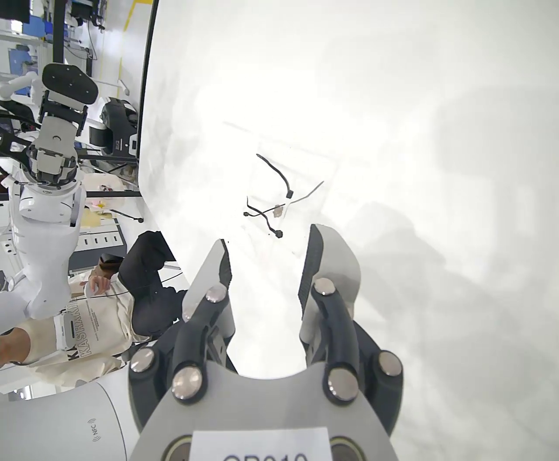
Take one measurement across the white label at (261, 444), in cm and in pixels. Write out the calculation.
Actual size ~ 3.2 cm
Edge pixels: (192, 444), (329, 444)
Apparent size = 329 - 192 = 137 px
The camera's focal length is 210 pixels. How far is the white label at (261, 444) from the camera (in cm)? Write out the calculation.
Depth = focal length * actual size / apparent size = 210 * 3.2 / 137 = 4.9 cm
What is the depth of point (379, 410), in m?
0.06
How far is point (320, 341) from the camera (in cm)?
7.3
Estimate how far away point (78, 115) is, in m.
0.26
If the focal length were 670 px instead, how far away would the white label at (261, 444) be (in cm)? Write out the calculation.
Depth = focal length * actual size / apparent size = 670 * 3.2 / 137 = 15.6 cm
